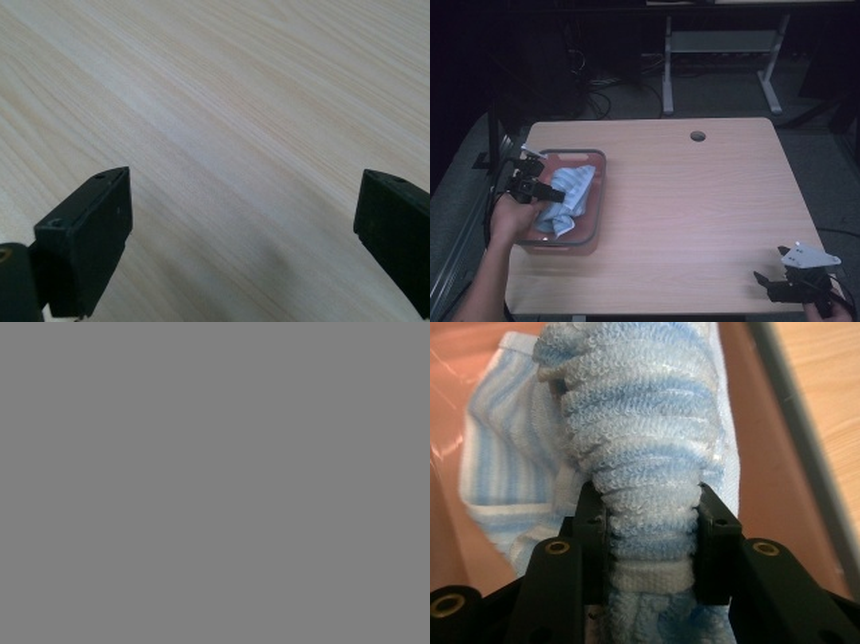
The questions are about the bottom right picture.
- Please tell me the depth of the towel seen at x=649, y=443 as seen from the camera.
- About 81 mm
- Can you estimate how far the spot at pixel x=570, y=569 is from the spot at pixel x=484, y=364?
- About 187 mm
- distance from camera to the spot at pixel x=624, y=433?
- About 81 mm
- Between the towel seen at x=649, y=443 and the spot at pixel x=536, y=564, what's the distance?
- About 42 mm
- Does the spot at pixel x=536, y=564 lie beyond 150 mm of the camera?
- No
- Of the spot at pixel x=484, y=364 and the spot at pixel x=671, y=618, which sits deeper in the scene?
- The spot at pixel x=484, y=364
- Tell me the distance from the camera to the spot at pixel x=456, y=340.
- About 186 mm
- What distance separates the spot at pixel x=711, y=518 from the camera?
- About 79 mm
